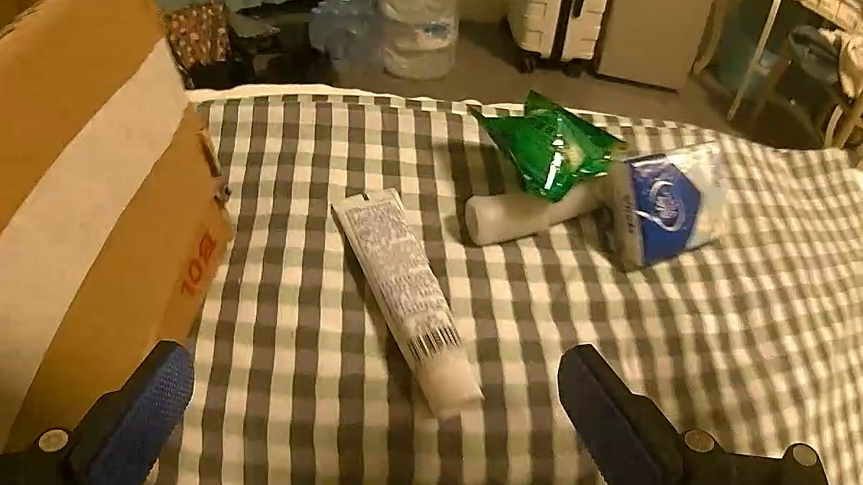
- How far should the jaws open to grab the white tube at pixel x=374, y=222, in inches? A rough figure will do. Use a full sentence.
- A gripper closing on the white tube at pixel x=374, y=222 needs an opening of about 1 in.
